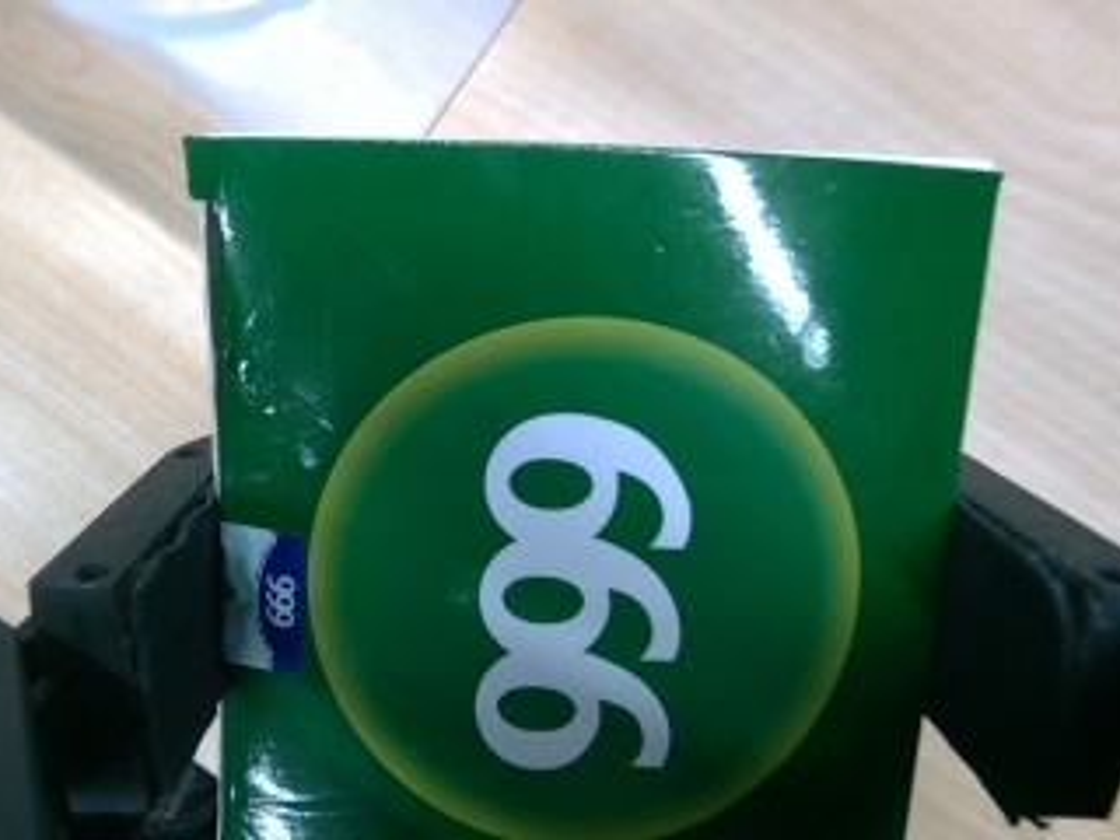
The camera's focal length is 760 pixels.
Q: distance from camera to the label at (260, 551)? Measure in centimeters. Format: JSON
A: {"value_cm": 7.9}
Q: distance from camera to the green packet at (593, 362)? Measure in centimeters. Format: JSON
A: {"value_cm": 7.3}
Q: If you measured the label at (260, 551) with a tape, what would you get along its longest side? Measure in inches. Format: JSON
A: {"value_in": 0.6}
